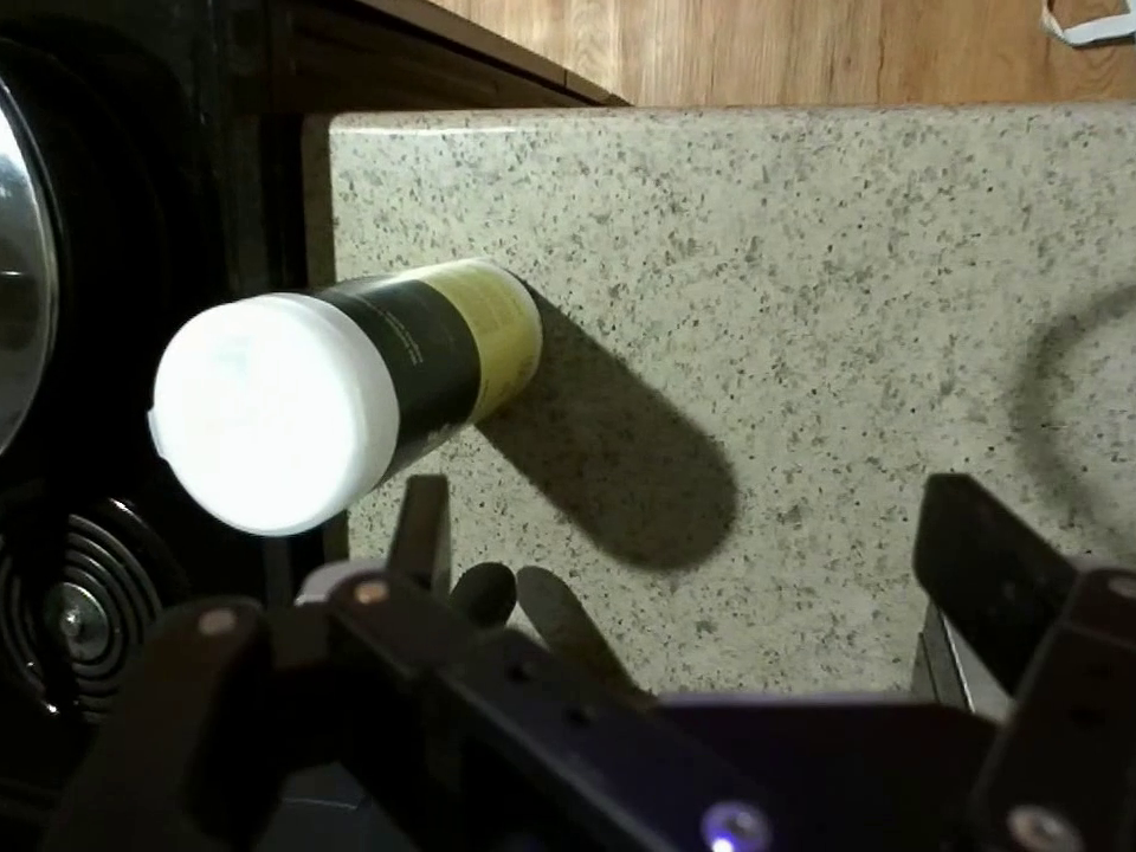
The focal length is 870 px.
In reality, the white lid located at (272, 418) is 8 centimeters wide.
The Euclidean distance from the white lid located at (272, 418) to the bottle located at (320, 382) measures 2 centimeters.
